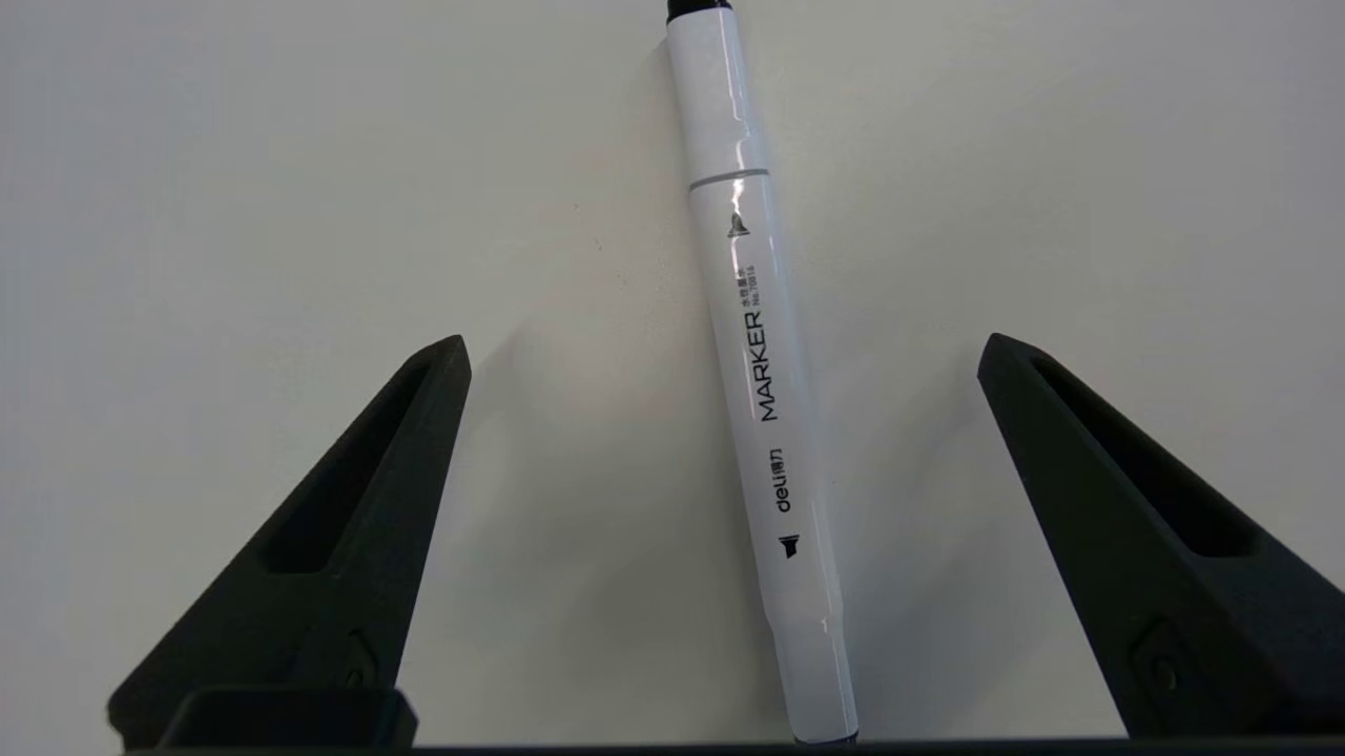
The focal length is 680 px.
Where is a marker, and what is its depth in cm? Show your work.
Position in the image: (744, 271)
Edges: (722, 377), (801, 362)
Apparent span = √((801 - 722)² + (377 - 362)²) = 80 px
Physical span ≈ 1.5 cm
Distance from the camera = focal length × physical span / apparent span = 680 × 1.5 / 80 = 12.8 cm
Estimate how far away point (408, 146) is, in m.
0.145
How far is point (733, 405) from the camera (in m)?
0.131
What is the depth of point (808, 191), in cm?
13.8
